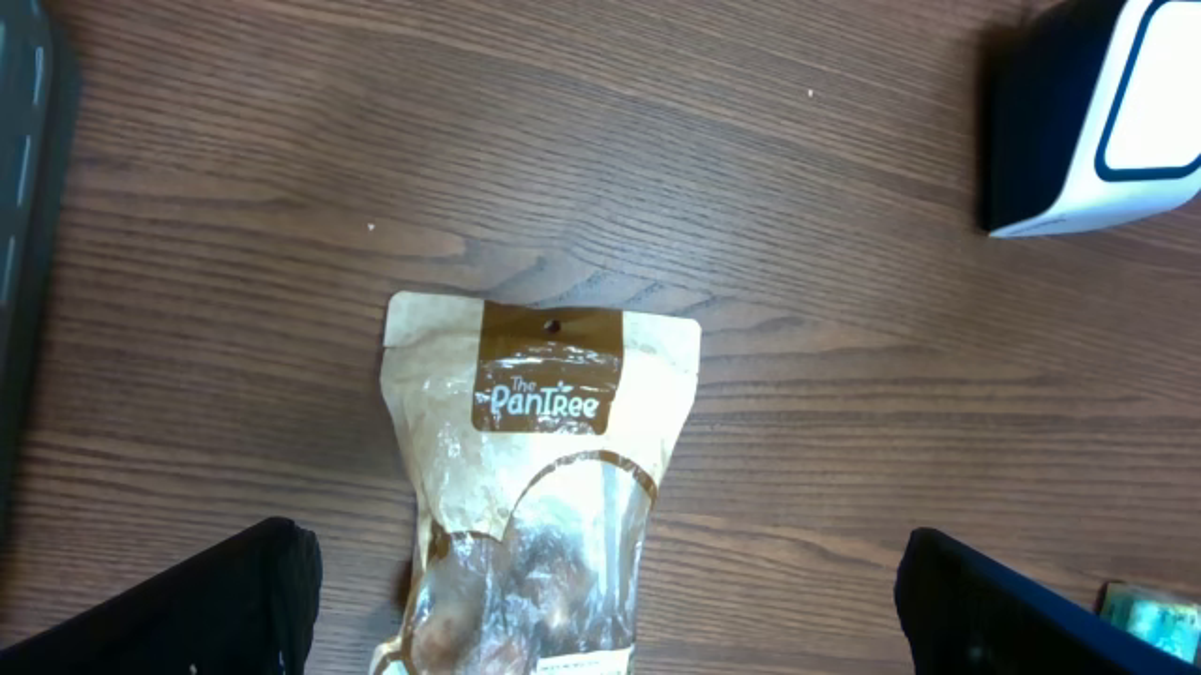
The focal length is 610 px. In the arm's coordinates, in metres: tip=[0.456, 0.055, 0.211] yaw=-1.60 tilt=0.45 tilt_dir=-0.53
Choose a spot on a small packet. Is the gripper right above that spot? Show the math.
Small packet: pixel (539, 394)
Where the gripper would land: (504, 384)
Gap right in the picture ≈ 0.017 m
Gap up in the picture ≈ -0.005 m
Picture right, in the arm's axes = (cos(yaw), sin(yaw)) = (cos(-1.60), sin(-1.60)) = (-0.029, -1.000)
Picture up, in the arm's axes = (-sin(yaw), cos(yaw)) = (1.000, -0.029)
Move = gap right * picture right + gap up * picture up = 0.017 * (-0.029, -1.000) + (-0.005) * (1.000, -0.029) = (-0.005, -0.017) m
Target = tip + move = (0.456, 0.055) + (-0.005, -0.017) = (0.451, 0.038) m
Distance to move = sqrt((-0.005)^2 + (-0.017)^2) = 0.018 m
Lined up (within 0.02 m)? 0.018 < 0.02, so yes
